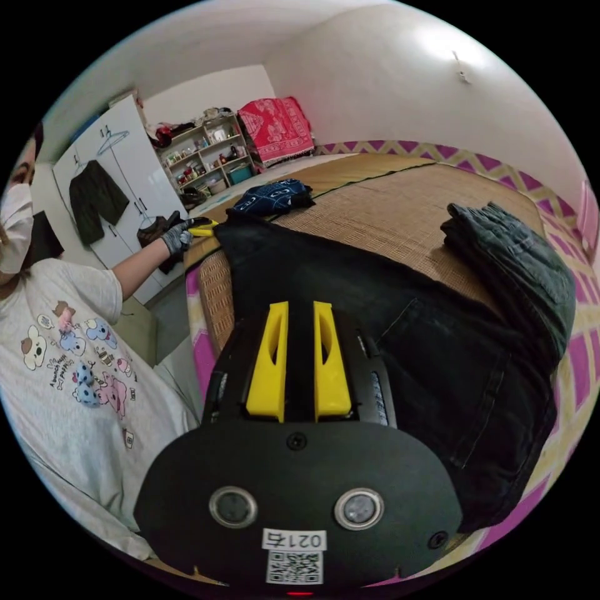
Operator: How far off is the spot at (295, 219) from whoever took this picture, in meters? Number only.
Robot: 0.579
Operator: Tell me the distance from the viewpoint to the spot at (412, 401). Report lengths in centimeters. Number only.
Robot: 15.7
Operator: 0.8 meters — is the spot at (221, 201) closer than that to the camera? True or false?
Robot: false
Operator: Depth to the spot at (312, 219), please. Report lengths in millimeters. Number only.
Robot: 547
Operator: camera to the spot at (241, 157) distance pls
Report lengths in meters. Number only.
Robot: 2.090
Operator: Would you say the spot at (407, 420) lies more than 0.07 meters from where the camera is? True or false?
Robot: true
